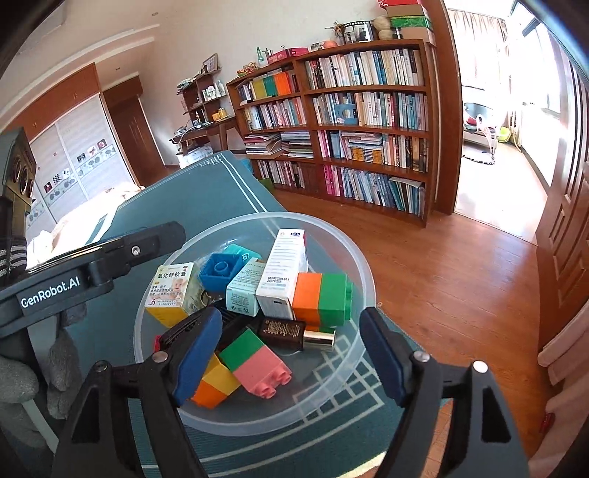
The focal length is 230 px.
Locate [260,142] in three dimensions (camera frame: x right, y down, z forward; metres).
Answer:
(-0.240, -0.901, 1.714)

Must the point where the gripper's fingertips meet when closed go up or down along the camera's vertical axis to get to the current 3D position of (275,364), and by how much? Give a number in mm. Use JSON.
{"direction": "down", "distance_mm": 37}

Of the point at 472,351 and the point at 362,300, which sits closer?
the point at 362,300

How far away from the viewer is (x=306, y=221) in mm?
232

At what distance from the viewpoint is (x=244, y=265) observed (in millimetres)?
203

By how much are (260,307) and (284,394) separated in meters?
0.07

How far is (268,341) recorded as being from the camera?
0.17 metres

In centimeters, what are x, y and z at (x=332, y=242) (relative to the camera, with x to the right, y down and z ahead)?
(4.1, -0.9, 21.3)

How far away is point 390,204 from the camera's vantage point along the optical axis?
1376mm

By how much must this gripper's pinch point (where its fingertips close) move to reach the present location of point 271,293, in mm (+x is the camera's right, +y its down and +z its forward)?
(-14, -7, 27)

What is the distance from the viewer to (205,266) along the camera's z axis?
20.1 cm

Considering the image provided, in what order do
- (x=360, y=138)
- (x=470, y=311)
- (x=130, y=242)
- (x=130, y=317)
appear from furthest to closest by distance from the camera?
1. (x=360, y=138)
2. (x=470, y=311)
3. (x=130, y=317)
4. (x=130, y=242)

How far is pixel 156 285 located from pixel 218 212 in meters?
0.19

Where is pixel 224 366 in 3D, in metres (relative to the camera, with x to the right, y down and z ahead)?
(-0.044, 0.078, 0.135)

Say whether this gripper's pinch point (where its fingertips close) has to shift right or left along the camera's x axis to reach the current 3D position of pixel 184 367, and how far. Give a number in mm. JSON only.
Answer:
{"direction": "left", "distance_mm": 39}

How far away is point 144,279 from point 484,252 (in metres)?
1.48

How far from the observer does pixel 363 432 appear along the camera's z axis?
0.323 feet

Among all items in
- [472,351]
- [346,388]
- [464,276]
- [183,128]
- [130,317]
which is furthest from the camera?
[183,128]

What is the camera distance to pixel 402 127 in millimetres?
997

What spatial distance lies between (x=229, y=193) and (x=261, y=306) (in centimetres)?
29.7

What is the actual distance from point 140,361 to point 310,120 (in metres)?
1.56

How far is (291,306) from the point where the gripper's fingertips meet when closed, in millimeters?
29

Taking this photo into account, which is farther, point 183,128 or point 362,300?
point 183,128

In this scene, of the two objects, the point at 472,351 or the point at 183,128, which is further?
the point at 183,128

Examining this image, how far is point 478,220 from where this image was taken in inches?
44.97

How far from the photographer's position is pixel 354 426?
10.4 cm

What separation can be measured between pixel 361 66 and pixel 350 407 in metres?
1.41
